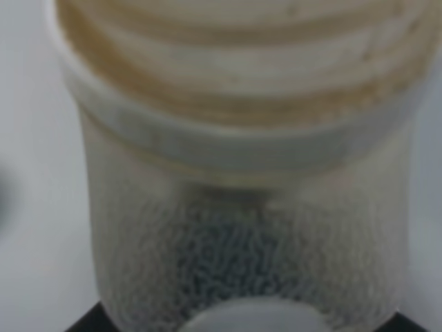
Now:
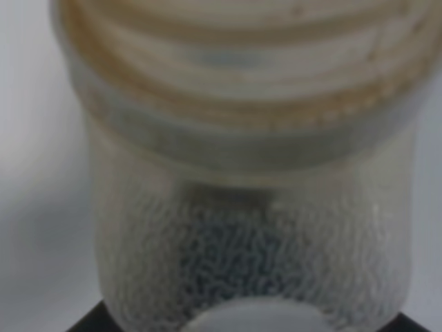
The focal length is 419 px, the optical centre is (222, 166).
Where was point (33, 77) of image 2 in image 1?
[40, 109]
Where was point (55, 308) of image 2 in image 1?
[67, 271]
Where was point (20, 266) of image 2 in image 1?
[37, 244]
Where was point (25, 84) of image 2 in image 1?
[34, 115]
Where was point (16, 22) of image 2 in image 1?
[24, 73]
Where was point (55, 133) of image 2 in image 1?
[60, 146]
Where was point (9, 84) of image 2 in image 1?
[22, 118]
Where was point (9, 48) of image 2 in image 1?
[20, 93]
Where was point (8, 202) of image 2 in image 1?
[25, 199]
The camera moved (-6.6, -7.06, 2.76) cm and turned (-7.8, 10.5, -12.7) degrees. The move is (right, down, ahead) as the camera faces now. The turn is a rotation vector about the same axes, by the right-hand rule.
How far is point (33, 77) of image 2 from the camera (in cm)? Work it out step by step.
In image 1: (40, 109)
Lens distortion: small
With the camera's turn undone = (40, 109) rotated by (7.8, -10.5, 12.7) degrees = (-42, -14)
Shift in y = -14 - 77 = -91 px
Pixels from centre = -14 - 166 = -180 px
Depth = (focal length * move down - pixels from centre * move ahead) / shift = (419 * (-7.06) - (-180) * 2.76) / (-91) = (-2958.14 - (-496.8)) / (-91) = -2461.34 / (-91) = 27.0 cm
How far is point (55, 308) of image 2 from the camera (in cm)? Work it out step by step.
In image 1: (67, 271)
Lens distortion: small
With the camera's turn undone = (67, 271) rotated by (7.8, -10.5, 12.7) degrees = (-38, 171)
Shift in y = 171 - 308 = -137 px
Pixels from centre = 171 - 166 = 5 px
Depth = (focal length * move down - pixels from centre * move ahead) / shift = (419 * (-7.06) - 5 * 2.76) / (-137) = (-2958.14 - 13.8) / (-137) = -2971.94 / (-137) = 21.7 cm
